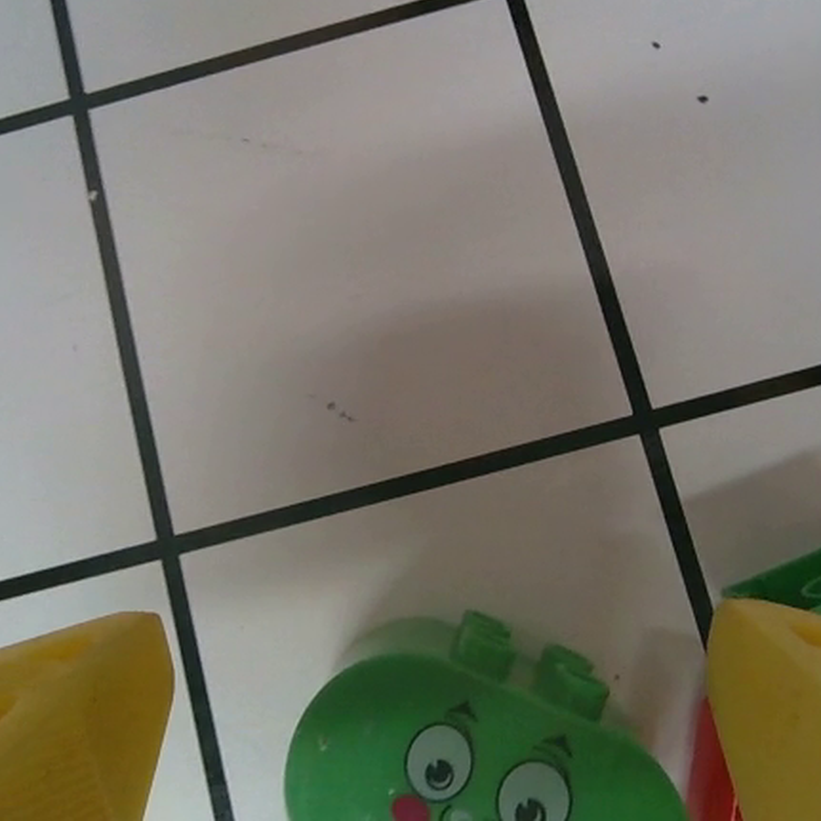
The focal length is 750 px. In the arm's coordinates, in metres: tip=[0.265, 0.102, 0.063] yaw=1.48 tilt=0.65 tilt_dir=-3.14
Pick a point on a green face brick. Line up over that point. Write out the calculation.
Green face brick: at (467, 753)
Spot straight below the gripper: (455, 597)
Error right in the image ≈ 0.003 m
Error up in the image ≈ -0.021 m
Image right, in the arm's axes = (cos(yaw), sin(yaw)) = (cos(1.48), sin(1.48)) = (0.091, 0.996)
Image up, in the arm's axes = (-sin(yaw), cos(yaw)) = (-0.996, 0.091)
Move = error right × image right + error up × image up = 0.003 × (0.091, 0.996) + (-0.021) × (-0.996, 0.091) = (0.021, 0.001) m
Target = tip + move = (0.265, 0.102) + (0.021, 0.001) = (0.286, 0.103) m
Length of the move = √(0.021² + 0.001²) = 0.021 m
Lined up before the move (within 0.02 m)? 0.021 ≥ 0.02, so no
